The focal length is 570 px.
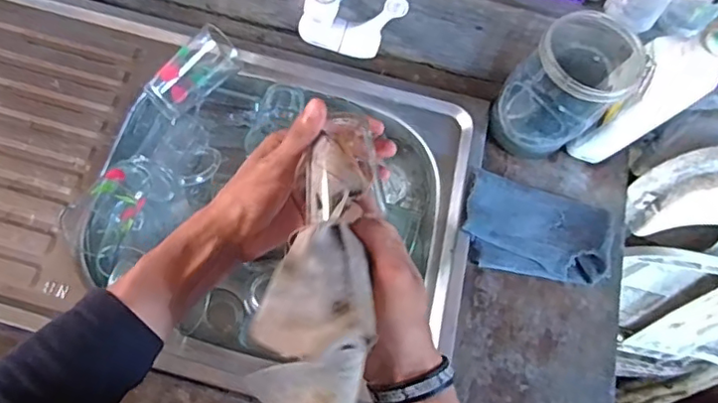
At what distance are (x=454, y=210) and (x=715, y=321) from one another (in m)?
0.472

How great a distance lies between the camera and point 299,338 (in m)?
0.349

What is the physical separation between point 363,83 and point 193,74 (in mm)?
208

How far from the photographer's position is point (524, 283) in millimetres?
654

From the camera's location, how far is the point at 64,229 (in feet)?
1.889

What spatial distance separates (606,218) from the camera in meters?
0.676

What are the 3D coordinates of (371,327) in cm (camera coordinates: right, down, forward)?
(0.6, 8.0, 37.3)

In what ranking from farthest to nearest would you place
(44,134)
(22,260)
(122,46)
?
(122,46)
(44,134)
(22,260)

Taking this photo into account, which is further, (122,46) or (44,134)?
(122,46)

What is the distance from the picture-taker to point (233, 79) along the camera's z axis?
2.252 feet

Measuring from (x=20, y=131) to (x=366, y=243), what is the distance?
18.16 inches

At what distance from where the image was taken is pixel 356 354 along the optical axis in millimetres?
374

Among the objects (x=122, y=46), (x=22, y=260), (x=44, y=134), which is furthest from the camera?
(x=122, y=46)

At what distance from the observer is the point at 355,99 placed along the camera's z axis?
2.327ft

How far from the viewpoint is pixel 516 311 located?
0.640m

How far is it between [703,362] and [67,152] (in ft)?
3.396

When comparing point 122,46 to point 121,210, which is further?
point 122,46

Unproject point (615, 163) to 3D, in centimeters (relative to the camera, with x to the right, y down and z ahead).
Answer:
(30.2, -4.7, 74.3)

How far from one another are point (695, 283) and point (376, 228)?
62.1 centimetres

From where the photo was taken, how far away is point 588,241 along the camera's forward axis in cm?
65.7

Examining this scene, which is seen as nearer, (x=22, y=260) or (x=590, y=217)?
(x=22, y=260)

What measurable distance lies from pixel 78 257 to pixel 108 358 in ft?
0.753

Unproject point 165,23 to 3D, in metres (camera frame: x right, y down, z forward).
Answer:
(-0.243, -0.224, 0.688)
